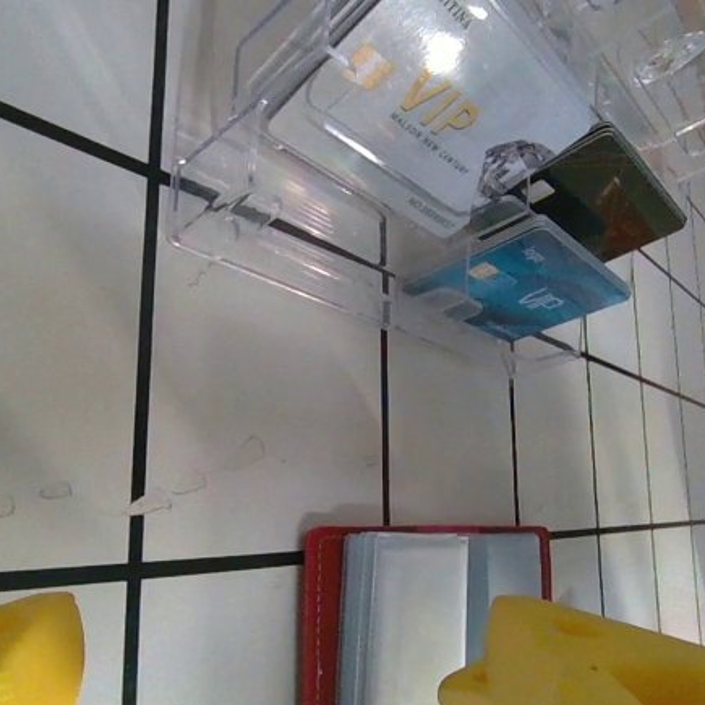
**Question:** Judging by the picture, is the gripper right of the blue card seen at (535, 281) or left of it?
**Answer:** left

**Question:** Against the blue card seen at (535, 281), is the white VIP card seen at (405, 98) down or up in the picture?
**Answer:** up

**Question:** Does the blue card seen at (535, 281) appear to the left or to the right of the white VIP card seen at (405, 98) in the frame?
**Answer:** right

**Question:** How must the white VIP card seen at (405, 98) translate in the camera frame (left/right, up/down, forward/back) to arrive where the dark card seen at (611, 185) is? Report lengths in metres. Use signs: + is left and down and forward.
**Answer:** (-0.080, +0.004, +0.053)

**Question:** To reach the blue card seen at (535, 281), which is stationary, would the white VIP card seen at (405, 98) move closer to the camera or farther from the camera?
**Answer:** farther

